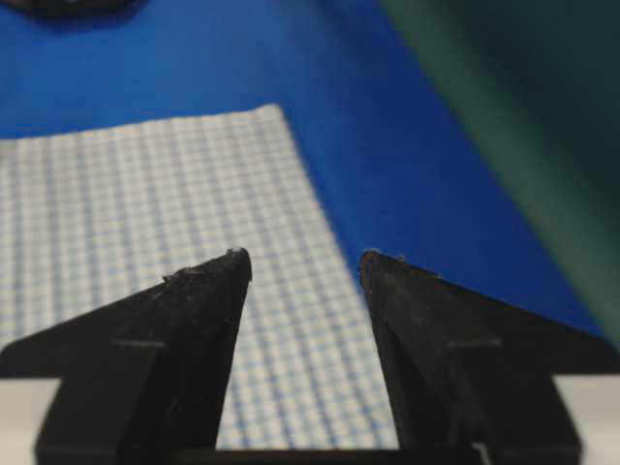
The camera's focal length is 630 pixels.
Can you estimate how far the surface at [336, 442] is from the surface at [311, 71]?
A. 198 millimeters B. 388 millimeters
B
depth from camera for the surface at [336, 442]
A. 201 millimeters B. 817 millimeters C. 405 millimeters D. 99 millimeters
C
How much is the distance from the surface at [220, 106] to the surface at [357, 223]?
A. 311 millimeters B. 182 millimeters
B
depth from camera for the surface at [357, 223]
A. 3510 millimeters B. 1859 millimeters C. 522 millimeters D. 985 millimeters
C
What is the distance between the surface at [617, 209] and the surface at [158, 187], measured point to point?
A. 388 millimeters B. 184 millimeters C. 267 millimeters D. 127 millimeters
A
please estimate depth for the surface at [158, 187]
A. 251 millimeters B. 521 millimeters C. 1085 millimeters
B
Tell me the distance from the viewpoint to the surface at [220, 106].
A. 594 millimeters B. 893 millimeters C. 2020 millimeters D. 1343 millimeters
A
